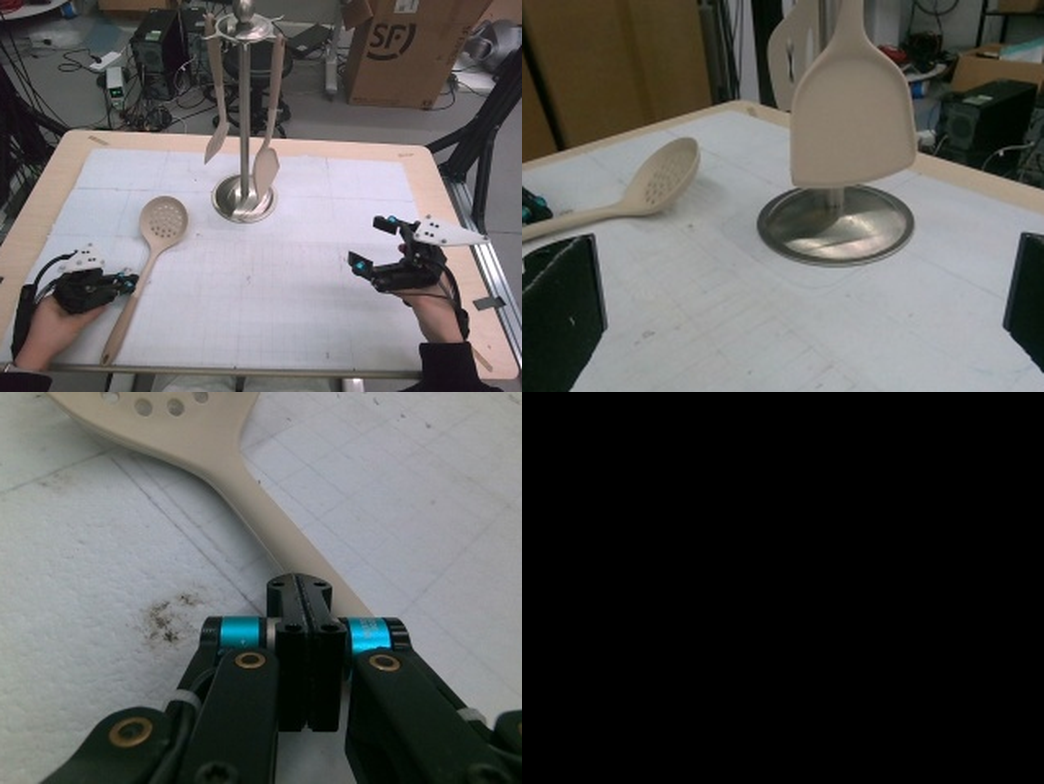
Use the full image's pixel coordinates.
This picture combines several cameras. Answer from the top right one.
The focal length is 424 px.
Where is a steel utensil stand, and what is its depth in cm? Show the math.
Position in the image: (837, 225)
Edge pixels: (757, 224), (911, 224)
Size in pixels = 911 - 757 = 154 px
Actual size ≈ 14.2 cm
Distance = focal length × actual size / size in pixels = 424 × 14.2 / 154 = 39.1 cm
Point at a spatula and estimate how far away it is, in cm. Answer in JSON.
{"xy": [853, 107], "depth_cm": 30.2}
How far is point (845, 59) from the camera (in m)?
0.288
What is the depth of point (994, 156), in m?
1.596
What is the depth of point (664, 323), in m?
0.313
